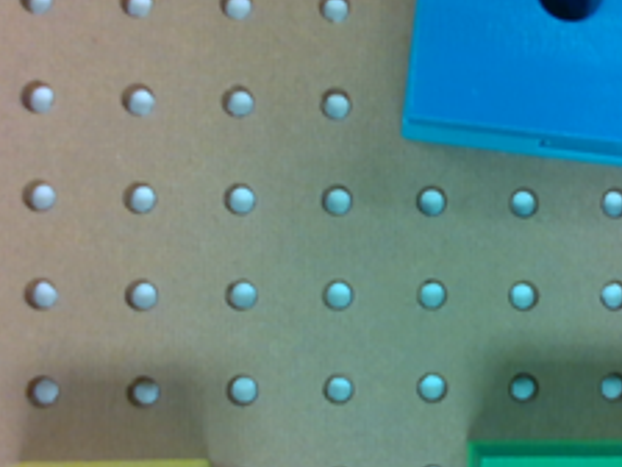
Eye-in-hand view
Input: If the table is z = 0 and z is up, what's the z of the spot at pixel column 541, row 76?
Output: 1.2 inches
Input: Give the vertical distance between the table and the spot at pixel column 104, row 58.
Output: 0.0 inches
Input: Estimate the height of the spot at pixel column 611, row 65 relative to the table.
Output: 1.2 inches
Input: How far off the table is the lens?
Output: 9.1 inches
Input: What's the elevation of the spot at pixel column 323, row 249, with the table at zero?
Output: 0.0 inches
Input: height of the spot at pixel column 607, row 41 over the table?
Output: 1.2 inches
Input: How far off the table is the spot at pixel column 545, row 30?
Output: 1.2 inches
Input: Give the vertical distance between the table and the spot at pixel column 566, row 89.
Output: 1.2 inches
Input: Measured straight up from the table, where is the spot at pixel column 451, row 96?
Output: 1.2 inches
